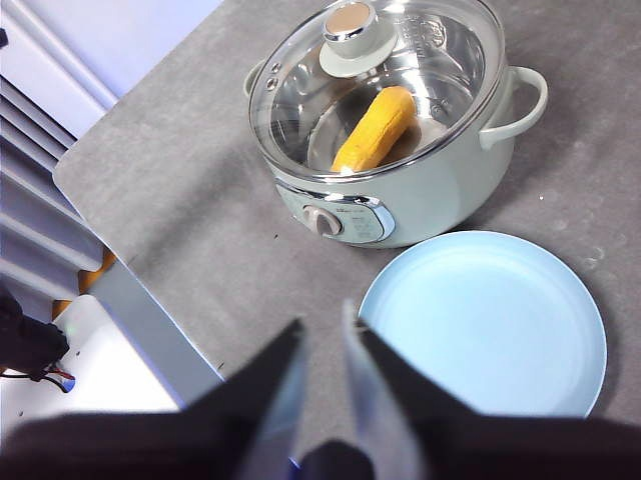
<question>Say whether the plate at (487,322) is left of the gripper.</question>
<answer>no</answer>
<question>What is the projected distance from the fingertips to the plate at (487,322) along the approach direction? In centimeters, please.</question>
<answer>22.7 centimetres</answer>
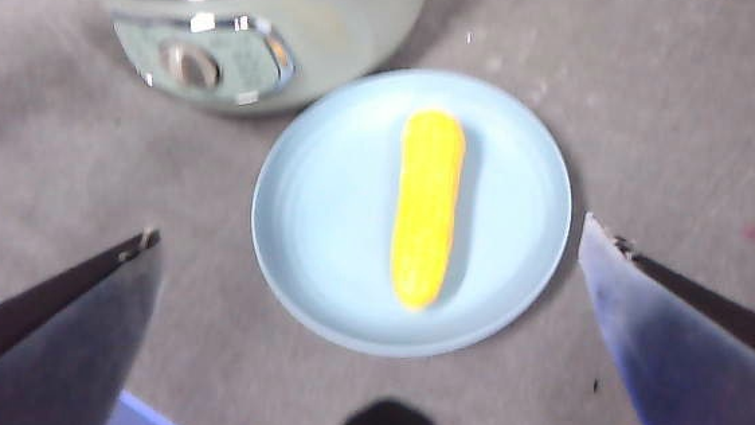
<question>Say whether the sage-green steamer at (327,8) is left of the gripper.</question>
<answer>yes</answer>
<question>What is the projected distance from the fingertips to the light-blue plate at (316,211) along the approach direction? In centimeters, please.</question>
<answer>24.0 centimetres</answer>
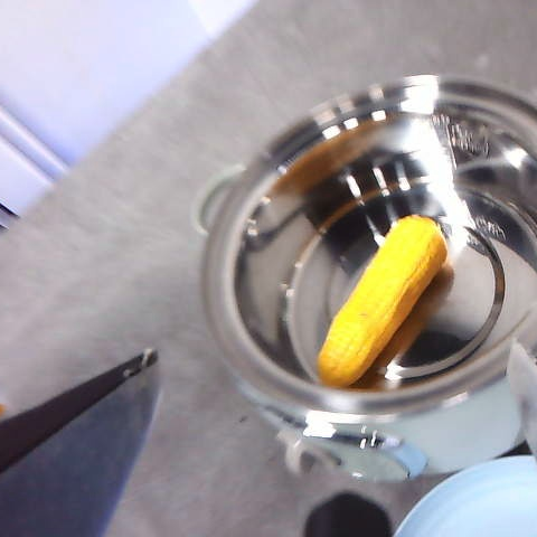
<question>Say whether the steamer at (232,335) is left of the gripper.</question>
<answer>yes</answer>
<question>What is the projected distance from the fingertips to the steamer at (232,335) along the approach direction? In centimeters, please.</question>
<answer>14.8 centimetres</answer>
